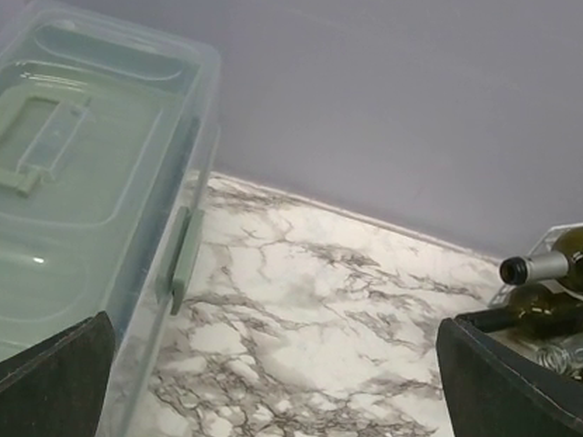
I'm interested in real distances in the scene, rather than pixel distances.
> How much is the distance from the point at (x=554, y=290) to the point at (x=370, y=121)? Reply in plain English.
11.7 in or so.
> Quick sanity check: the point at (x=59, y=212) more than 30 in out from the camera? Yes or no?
No.
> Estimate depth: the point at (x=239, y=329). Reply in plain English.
It's about 23.1 in away.
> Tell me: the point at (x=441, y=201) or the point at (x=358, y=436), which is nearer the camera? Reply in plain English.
The point at (x=358, y=436) is nearer.
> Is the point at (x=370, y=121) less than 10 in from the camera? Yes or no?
No.
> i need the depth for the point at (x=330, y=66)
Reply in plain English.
The camera is 25.5 in from the point at (x=330, y=66).
